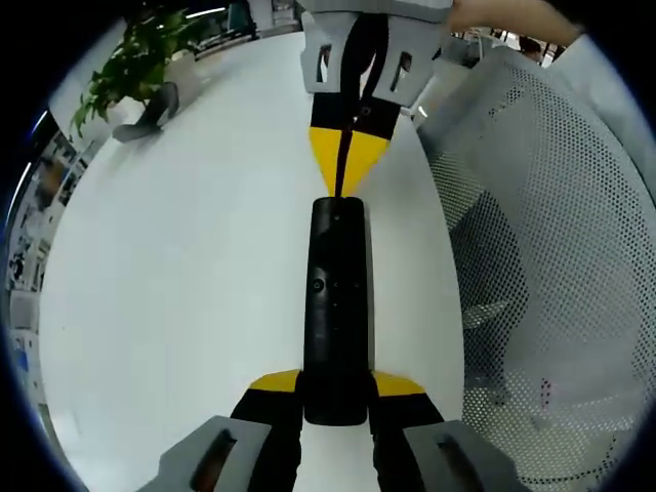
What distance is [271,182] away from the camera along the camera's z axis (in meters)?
0.182

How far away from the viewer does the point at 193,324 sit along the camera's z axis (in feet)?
0.449

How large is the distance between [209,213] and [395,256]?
0.167 m

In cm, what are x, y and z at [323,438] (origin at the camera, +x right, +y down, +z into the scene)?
(-1.0, 11.5, 10.9)

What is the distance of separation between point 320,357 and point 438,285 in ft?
0.312

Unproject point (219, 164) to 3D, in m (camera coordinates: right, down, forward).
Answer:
(-0.133, -0.111, 0.197)

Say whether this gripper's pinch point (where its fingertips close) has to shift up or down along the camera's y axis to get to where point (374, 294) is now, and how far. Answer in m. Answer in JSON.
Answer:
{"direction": "up", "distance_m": 0.030}

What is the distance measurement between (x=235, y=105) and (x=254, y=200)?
24.1 centimetres

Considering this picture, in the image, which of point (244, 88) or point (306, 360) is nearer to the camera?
point (306, 360)

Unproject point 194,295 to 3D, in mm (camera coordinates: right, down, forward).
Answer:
(-117, 26, 145)

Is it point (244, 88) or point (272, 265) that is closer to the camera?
point (272, 265)

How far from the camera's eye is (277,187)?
7.06 inches

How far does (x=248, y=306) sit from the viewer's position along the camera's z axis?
0.142 m

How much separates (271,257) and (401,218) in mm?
104

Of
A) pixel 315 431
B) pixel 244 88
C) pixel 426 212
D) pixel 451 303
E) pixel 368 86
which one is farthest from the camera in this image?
pixel 244 88

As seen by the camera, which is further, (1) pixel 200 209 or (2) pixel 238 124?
(2) pixel 238 124

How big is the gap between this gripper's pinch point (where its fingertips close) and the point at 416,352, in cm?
5.4

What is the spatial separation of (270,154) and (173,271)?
149 millimetres

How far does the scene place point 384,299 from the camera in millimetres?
142

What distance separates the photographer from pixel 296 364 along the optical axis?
128 mm

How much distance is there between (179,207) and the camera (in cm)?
17.9

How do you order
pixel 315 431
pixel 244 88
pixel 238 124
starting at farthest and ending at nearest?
pixel 244 88, pixel 238 124, pixel 315 431

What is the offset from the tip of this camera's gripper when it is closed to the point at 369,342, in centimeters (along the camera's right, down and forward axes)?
(2.2, 0.0, 0.8)

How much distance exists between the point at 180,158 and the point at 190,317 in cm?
22.4

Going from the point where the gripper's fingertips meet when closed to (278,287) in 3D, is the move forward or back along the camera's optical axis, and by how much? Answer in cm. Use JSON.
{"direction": "forward", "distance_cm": 2.3}

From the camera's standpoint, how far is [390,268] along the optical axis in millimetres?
150

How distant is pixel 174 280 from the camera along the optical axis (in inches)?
5.91
